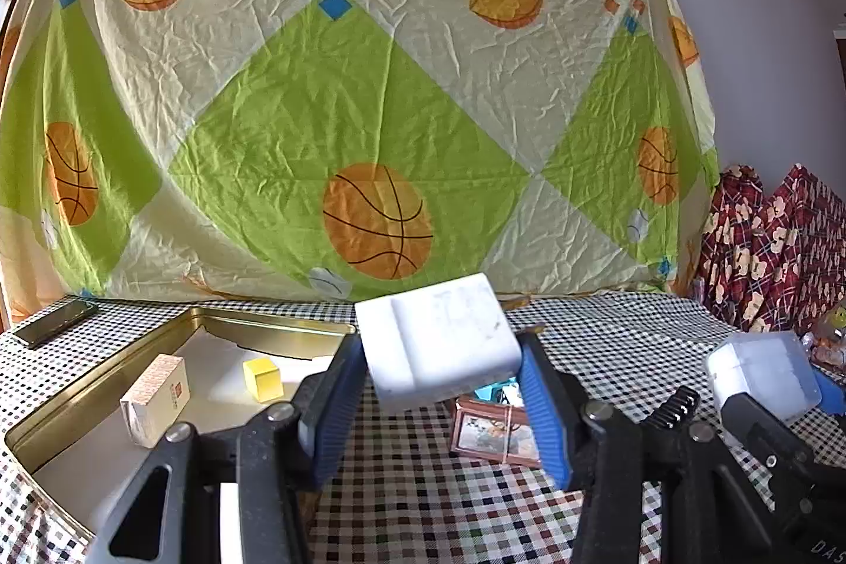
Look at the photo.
Sorting detections by x descending, would the yellow cube at pixel <261, 375> come after or before an object sitting exactly at the image centre?
Answer:
after
If a cursor that belongs on the yellow cube at pixel <261, 375> sat on the white charger block at pixel <435, 343> instead, which way would it be off, left or right?
Answer:
right
